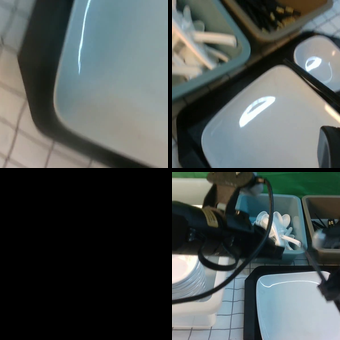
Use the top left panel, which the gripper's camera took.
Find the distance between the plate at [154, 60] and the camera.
25.1 cm
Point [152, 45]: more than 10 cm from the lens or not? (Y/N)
Y
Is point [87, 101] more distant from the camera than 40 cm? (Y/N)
N
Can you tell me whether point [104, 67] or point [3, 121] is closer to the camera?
Point [104, 67]
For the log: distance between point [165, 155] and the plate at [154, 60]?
9.8 cm
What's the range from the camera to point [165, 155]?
25.9 cm
